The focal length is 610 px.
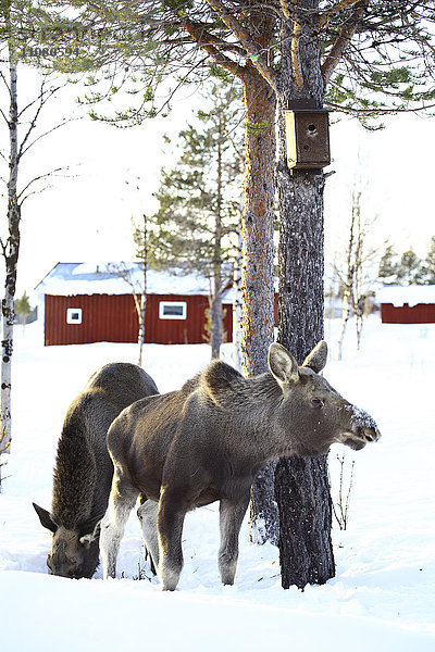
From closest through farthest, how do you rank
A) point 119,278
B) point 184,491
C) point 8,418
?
point 184,491 < point 8,418 < point 119,278

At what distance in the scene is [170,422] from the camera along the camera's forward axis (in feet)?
15.8

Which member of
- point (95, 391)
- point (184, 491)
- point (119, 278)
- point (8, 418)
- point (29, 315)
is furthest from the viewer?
point (29, 315)

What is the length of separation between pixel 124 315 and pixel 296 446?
30409 mm

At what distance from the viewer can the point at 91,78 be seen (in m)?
7.46

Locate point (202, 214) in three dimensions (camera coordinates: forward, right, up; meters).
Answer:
(23.70, -0.57, 4.34)

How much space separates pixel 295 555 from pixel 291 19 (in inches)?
180

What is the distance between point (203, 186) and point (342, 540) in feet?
61.7

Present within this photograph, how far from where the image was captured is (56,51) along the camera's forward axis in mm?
6949

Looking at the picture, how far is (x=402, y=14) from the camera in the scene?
6.03 metres

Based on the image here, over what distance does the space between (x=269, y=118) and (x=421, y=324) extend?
139ft

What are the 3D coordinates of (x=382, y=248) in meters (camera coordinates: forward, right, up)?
(31.66, 8.56, 4.04)

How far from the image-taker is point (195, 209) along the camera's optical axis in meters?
23.5

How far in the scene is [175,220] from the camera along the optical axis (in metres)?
23.6

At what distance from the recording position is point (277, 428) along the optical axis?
452 cm

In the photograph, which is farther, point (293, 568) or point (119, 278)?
point (119, 278)

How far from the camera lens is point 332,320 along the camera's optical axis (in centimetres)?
5738

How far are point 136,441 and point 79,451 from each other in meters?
1.19

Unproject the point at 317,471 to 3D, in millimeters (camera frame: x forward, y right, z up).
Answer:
(5152, 842, -1228)

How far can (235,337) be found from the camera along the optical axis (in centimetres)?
1922

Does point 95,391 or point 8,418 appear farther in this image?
point 8,418

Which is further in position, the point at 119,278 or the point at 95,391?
the point at 119,278

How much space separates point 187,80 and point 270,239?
7.92 ft
